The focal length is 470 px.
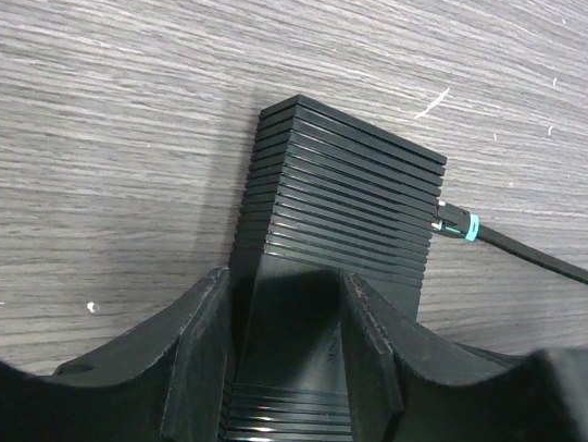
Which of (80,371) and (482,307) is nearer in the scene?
(80,371)

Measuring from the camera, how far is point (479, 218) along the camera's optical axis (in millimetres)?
221

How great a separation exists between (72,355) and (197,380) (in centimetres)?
6.6

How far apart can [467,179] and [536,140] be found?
0.06 m

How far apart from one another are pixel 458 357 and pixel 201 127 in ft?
0.37

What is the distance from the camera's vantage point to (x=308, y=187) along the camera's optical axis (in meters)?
0.14

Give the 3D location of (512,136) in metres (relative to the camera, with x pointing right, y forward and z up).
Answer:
(0.109, 0.234, 0.042)

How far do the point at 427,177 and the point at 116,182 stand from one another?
0.10 metres

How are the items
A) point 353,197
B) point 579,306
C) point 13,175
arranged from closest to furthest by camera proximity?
1. point 13,175
2. point 353,197
3. point 579,306

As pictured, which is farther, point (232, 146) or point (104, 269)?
point (232, 146)

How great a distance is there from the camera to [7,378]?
36 mm

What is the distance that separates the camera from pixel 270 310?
0.14 m

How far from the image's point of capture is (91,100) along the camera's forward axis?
141 mm

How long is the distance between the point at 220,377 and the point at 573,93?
0.818 ft

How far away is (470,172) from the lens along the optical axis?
0.22 m

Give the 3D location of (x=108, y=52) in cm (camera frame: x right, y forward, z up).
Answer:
(-5.7, 14.4, 5.2)

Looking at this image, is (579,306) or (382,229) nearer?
(382,229)

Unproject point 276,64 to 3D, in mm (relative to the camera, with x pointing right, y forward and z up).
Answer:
(-6, 171, 57)

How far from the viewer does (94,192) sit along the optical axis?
14.1 cm

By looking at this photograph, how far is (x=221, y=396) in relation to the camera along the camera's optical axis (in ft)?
0.41

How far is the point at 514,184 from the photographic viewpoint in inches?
9.20

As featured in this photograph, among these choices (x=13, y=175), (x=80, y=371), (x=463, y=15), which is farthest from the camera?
(x=463, y=15)

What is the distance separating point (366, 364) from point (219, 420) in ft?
0.16
